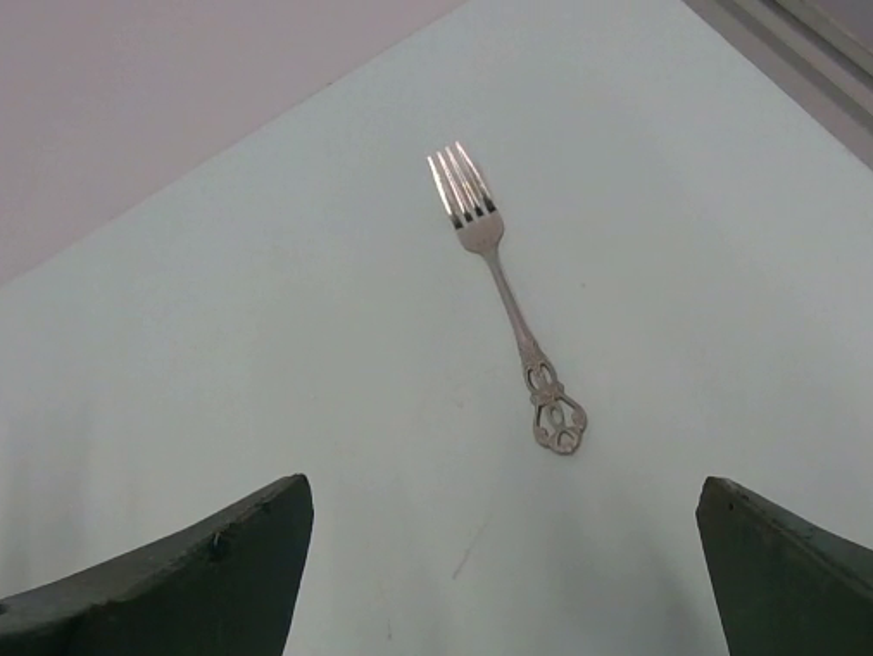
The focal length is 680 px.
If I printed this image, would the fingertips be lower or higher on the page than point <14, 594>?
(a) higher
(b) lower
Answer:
(a)
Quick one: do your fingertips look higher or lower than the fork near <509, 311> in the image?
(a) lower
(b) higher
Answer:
(a)
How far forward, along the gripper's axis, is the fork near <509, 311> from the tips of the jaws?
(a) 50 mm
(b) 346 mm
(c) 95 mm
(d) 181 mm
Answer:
(d)
